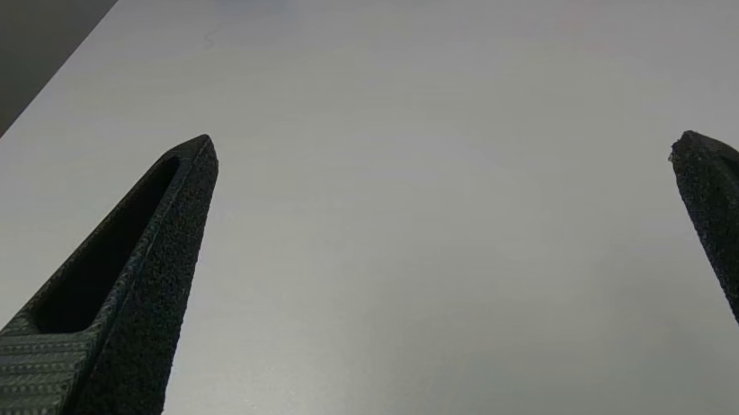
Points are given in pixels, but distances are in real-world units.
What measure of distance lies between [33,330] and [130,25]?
0.455 meters

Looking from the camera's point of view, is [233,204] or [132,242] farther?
[233,204]

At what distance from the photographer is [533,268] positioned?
0.835ft

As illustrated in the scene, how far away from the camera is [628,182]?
0.280 m

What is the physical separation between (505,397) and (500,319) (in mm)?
33

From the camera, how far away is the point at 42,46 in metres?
0.908

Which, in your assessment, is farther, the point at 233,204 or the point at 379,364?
the point at 233,204

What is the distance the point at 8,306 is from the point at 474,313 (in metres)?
0.217

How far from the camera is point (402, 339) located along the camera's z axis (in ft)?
0.791

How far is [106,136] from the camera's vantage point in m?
0.369

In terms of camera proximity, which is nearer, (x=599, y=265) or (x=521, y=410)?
(x=521, y=410)

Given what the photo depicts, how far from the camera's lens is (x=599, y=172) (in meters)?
0.287

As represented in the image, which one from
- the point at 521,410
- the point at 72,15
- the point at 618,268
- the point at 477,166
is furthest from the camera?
the point at 72,15

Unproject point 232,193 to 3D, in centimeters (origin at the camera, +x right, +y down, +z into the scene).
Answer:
(-7.3, -0.8, 31.6)

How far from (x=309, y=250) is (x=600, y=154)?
158mm

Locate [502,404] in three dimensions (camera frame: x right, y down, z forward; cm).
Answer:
(4.9, 7.2, 21.6)

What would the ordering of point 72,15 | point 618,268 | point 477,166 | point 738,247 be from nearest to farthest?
point 738,247 < point 618,268 < point 477,166 < point 72,15

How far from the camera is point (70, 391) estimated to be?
0.069 m

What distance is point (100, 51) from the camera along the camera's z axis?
449mm

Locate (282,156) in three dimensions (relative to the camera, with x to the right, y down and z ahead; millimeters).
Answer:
(-49, -29, 332)

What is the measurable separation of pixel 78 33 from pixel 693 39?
2.789ft

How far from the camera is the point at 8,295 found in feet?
0.949

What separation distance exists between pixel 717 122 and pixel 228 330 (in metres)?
0.271
